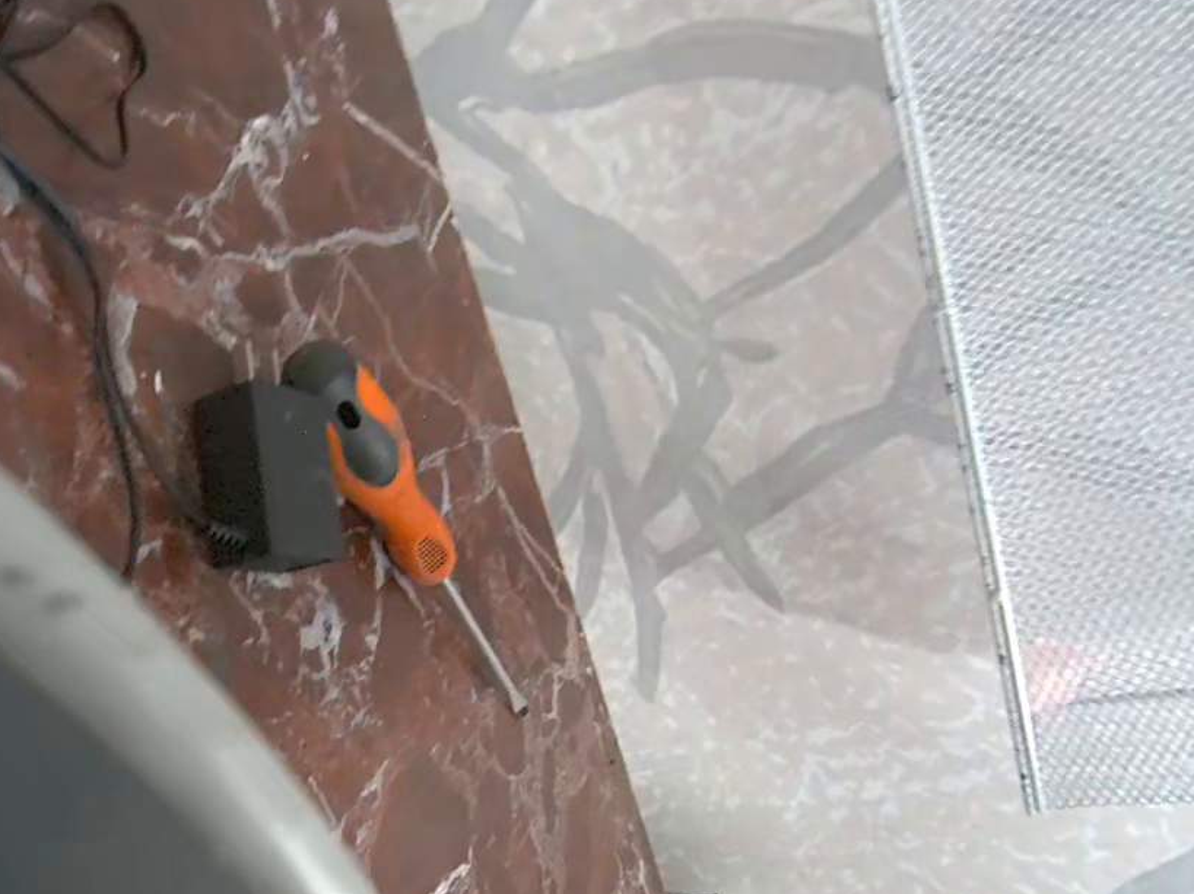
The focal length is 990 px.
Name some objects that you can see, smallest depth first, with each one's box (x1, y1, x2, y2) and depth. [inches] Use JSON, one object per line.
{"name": "black power adapter", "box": [191, 381, 343, 572], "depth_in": 11.1}
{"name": "orange screwdriver", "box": [282, 340, 528, 716], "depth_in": 13.1}

